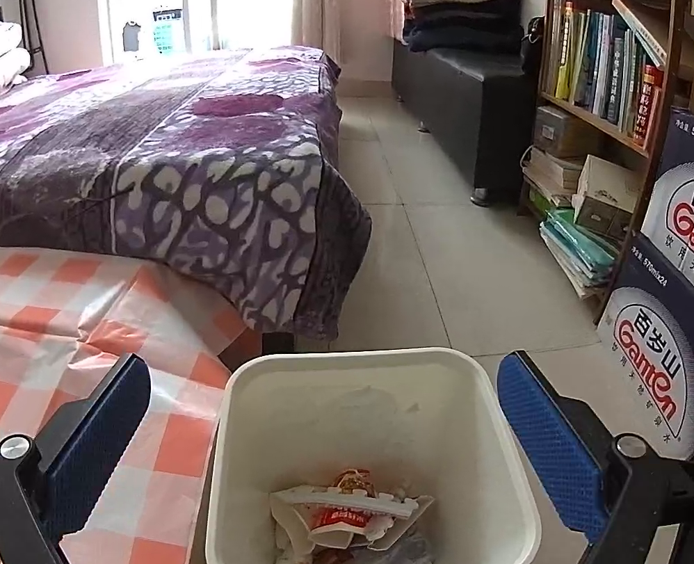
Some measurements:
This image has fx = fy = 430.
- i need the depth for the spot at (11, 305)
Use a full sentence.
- The scene depth at the spot at (11, 305) is 39.9 centimeters.
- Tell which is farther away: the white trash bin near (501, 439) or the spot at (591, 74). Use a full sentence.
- Seen from the camera, of the white trash bin near (501, 439) and the spot at (591, 74) the further one is the spot at (591, 74).
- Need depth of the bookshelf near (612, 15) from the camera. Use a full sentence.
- The bookshelf near (612, 15) lies at roughly 66.9 centimeters from the camera.
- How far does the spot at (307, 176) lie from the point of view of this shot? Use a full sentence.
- Looking through the camera, the spot at (307, 176) is about 55.3 centimeters away.
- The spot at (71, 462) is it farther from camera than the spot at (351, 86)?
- No
